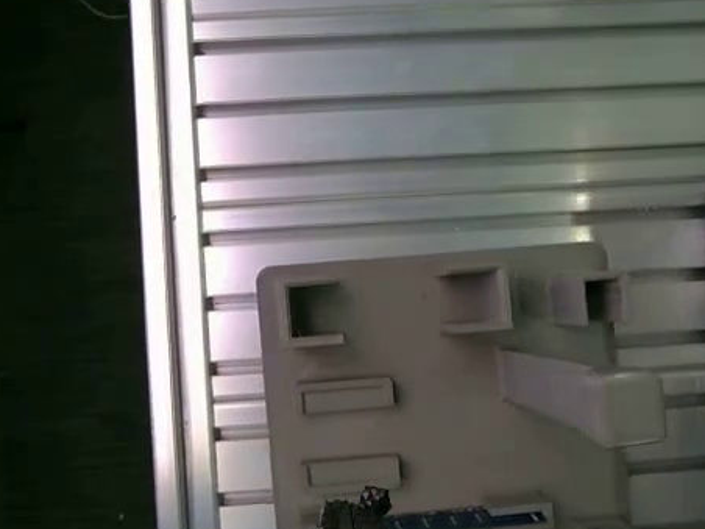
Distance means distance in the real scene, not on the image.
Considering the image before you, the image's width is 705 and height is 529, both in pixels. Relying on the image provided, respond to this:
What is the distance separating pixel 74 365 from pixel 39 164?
0.404 m

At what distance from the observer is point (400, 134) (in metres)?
0.392

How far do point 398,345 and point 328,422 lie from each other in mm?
63

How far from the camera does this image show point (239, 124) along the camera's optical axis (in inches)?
15.13

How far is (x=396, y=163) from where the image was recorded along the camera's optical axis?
15.39 inches

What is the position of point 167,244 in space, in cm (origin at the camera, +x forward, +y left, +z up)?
(37.6, 11.4, 1.2)

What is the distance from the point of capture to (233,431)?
0.373 meters

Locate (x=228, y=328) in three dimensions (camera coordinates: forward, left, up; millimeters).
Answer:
(375, 76, -39)

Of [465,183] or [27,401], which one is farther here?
[27,401]

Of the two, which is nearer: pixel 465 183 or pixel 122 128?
pixel 465 183

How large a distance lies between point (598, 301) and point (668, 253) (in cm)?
6.8

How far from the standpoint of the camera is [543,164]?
0.400m

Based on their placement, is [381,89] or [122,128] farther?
[122,128]

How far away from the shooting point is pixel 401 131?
39.2 cm

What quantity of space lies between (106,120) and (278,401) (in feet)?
3.345

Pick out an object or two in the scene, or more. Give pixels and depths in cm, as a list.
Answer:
- grey fixture plate (440, 373): 37.7 cm

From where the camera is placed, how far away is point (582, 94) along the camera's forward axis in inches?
15.91

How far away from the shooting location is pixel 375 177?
38.9 cm
